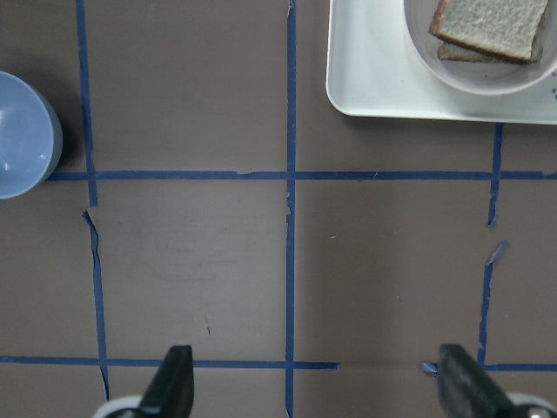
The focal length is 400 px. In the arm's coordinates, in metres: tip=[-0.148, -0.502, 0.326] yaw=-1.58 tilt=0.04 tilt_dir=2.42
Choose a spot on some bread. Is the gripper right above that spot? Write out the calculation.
Bread: pixel (496, 28)
Spot straight below the gripper: (298, 220)
Error right in the image ≈ 0.210 m
Error up in the image ≈ 0.210 m
Image right, in the arm's axes = (cos(yaw), sin(yaw)) = (cos(-1.58), sin(-1.58)) = (-0.009, -1.000)
Image up, in the arm's axes = (-sin(yaw), cos(yaw)) = (1.000, -0.009)
Move = error right · image right + error up · image up = 0.210 · (-0.009, -1.000) + 0.210 · (1.000, -0.009) = (0.208, -0.212) m
Target = tip + move = (-0.148, -0.502) + (0.208, -0.212) = (0.060, -0.714) m
Length of the move = √(0.208² + (-0.212)²) = 0.297 m
Lined up (within 0.02 m)? 0.297 ≥ 0.02, so no
